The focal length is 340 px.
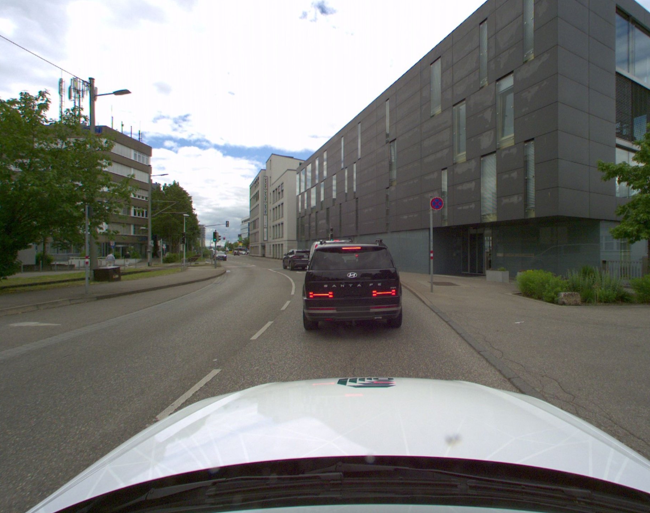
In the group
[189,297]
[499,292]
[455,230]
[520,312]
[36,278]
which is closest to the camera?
[520,312]

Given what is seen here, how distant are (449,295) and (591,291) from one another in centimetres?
403

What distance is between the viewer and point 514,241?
57.1 ft

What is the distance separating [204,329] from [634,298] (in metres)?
11.3

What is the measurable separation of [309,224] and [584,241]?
33.2 meters

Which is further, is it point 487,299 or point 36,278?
point 36,278

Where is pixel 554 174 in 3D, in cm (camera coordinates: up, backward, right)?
(308, -1208, 874)

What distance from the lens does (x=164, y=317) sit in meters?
8.92

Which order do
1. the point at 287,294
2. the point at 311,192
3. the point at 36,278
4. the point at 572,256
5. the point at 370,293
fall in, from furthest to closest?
1. the point at 311,192
2. the point at 36,278
3. the point at 572,256
4. the point at 287,294
5. the point at 370,293

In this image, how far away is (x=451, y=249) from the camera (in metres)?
20.6

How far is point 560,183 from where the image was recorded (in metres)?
12.0

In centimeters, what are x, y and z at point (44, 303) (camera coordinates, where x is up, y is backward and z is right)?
(-125, -1037, -763)

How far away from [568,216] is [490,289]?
16.7ft

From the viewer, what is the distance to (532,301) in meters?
8.96

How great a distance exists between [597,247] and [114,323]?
693 inches

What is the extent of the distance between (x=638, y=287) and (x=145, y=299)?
1516 centimetres

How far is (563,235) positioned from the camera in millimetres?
15042

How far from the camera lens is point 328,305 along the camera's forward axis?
5929mm

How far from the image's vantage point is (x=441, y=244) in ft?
67.0

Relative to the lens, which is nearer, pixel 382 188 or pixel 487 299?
pixel 487 299

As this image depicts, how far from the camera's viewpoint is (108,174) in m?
12.8

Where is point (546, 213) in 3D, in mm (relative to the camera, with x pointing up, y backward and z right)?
(1625, -12438, 8627)

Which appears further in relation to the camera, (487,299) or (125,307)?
(125,307)
